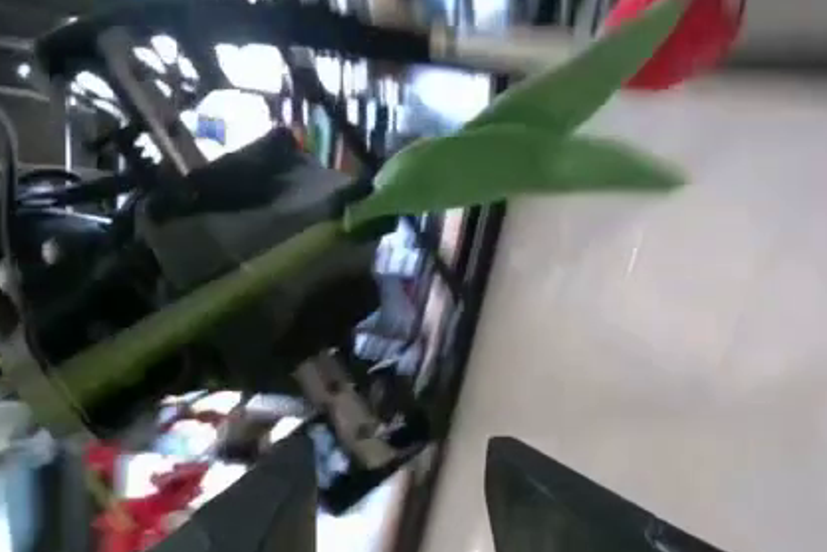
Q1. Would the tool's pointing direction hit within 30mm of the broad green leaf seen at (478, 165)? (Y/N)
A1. N

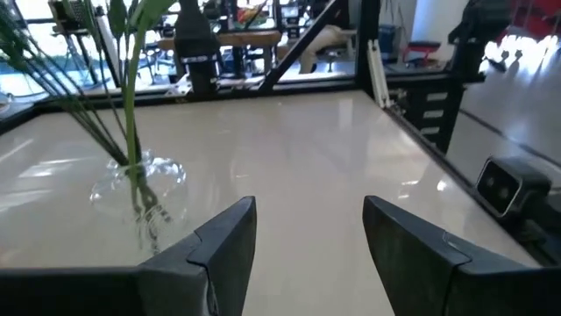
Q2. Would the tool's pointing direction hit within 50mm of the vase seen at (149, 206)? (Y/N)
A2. N

